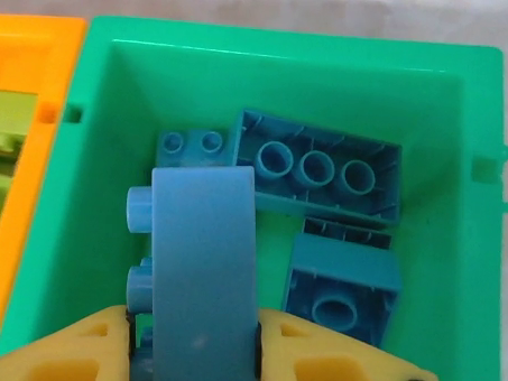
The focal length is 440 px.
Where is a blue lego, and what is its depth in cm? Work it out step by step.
Position in the image: (321, 228)
Endpoints: (304, 224), (390, 241)
Apparent span = √((390 − 304)² + (241 − 224)²) = 88 px
Actual span ≈ 3.0 cm
Distance from the camera = focal length × actual span / apparent span = 440 × 3.0 / 88 = 15.0 cm
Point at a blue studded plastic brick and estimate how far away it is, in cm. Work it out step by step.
Position in the image: (313, 172)
Endpoints: (233, 156), (400, 183)
Apparent span = √((400 − 233)² + (183 − 156)²) = 169 px
Actual span ≈ 5.9 cm
Distance from the camera = focal length × actual span / apparent span = 440 × 5.9 / 169 = 15.4 cm
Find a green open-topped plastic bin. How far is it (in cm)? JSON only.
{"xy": [151, 76], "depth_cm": 15.1}
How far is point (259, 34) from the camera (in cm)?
13.0
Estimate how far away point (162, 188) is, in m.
0.08
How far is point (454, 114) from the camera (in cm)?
11.6
